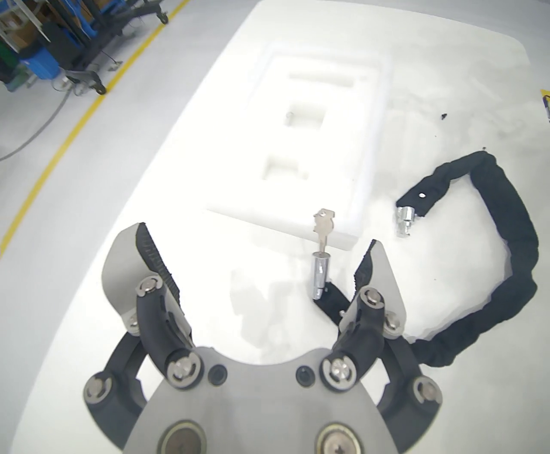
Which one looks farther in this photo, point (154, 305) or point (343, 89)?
point (343, 89)

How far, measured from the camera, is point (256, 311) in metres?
0.226

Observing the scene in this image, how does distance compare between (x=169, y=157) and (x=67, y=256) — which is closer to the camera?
(x=169, y=157)

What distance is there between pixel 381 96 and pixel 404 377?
12.72 inches

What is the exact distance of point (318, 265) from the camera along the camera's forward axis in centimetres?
20.5

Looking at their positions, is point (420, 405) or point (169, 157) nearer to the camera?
point (420, 405)

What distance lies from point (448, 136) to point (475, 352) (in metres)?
0.279

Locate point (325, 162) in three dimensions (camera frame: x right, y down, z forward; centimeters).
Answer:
(7.4, -8.2, 24.2)

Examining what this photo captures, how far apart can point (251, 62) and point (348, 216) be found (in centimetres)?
36.5

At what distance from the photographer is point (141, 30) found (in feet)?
5.977

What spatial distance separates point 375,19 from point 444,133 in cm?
32.0

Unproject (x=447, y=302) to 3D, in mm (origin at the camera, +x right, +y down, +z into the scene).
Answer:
(195, 76, 206)

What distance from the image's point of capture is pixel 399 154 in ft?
0.905

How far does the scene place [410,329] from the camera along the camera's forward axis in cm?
20.3

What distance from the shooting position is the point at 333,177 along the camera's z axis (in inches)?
9.17

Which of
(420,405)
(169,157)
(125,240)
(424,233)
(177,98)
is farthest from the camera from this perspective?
(177,98)

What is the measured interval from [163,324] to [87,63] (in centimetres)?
243.0

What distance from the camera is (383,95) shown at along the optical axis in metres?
0.265

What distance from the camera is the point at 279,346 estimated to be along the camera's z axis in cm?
21.2

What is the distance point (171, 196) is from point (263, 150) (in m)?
0.147

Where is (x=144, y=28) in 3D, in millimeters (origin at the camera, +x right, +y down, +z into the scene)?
(-1154, -1975, 1829)

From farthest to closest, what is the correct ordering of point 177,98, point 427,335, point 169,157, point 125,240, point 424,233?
point 177,98 → point 169,157 → point 424,233 → point 427,335 → point 125,240

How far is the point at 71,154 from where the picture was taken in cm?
129.1
